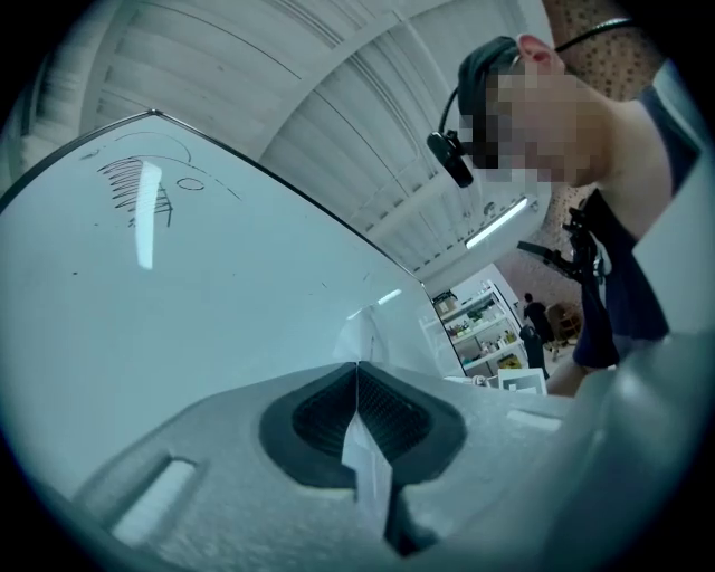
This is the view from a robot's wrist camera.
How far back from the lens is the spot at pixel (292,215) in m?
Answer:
0.28 meters
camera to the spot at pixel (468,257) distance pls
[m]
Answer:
2.95 meters
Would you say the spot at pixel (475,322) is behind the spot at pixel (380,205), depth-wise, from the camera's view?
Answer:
yes
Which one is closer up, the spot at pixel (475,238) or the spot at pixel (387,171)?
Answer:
the spot at pixel (387,171)
